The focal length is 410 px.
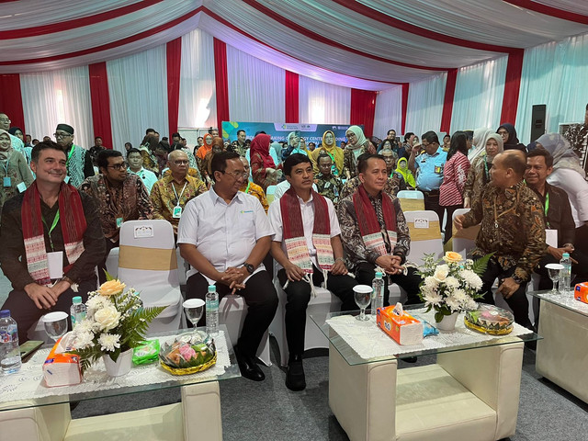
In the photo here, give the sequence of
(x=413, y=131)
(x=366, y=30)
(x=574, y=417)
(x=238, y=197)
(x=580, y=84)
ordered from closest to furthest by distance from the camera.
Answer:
(x=574, y=417)
(x=238, y=197)
(x=580, y=84)
(x=366, y=30)
(x=413, y=131)

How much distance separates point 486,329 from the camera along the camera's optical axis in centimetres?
191

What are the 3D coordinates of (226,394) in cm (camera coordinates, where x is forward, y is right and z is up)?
(240, -40, -103)

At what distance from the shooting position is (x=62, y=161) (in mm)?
2500

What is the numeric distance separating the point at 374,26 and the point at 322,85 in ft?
22.3

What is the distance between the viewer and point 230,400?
2.35 metres

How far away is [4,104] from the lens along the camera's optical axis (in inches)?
458

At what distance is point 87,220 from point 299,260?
1.40m

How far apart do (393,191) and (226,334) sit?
9.33 feet

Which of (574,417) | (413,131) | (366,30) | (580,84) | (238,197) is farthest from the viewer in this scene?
(413,131)

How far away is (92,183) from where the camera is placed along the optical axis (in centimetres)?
328

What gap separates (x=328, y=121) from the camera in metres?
15.5

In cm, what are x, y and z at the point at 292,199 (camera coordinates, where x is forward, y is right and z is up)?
(294, -1, 15)

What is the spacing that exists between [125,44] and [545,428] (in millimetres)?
12315

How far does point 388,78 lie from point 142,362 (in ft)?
41.3

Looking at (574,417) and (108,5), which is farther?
(108,5)

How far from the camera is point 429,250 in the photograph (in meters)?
3.31

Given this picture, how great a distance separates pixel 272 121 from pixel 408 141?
6.61 meters

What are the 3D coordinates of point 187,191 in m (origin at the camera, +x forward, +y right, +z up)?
(3.68, -0.96, 0.26)

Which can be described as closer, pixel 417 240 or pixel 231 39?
pixel 417 240

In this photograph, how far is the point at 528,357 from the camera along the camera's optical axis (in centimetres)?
280

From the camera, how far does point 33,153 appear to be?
2.46 m
